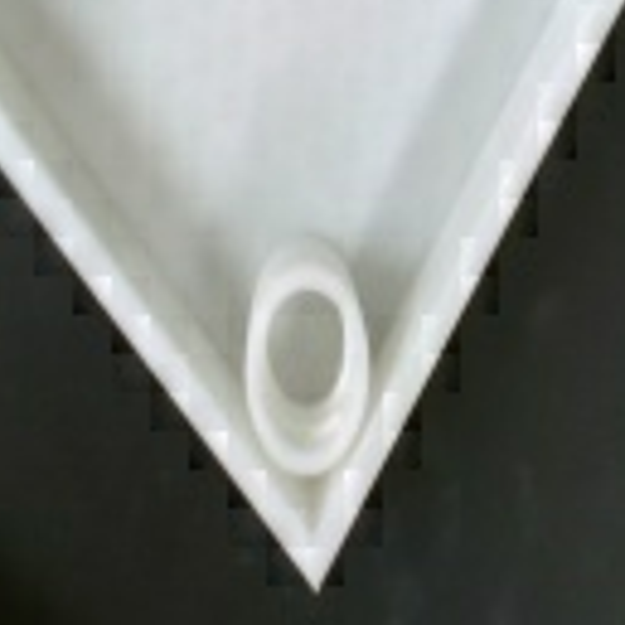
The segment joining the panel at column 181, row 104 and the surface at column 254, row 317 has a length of 4.1 centimeters.
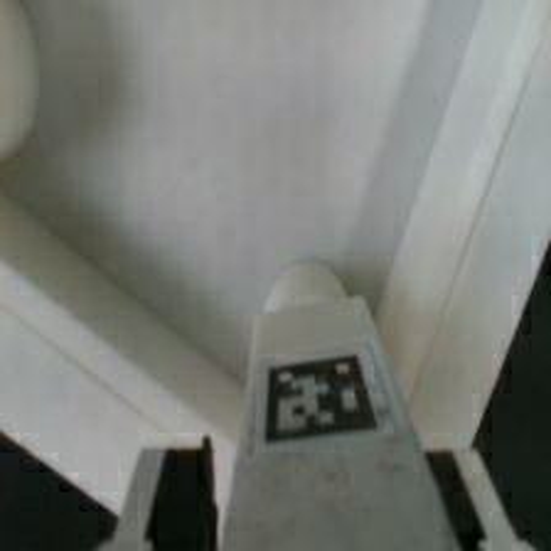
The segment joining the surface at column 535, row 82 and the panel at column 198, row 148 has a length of 9.8 centimeters.
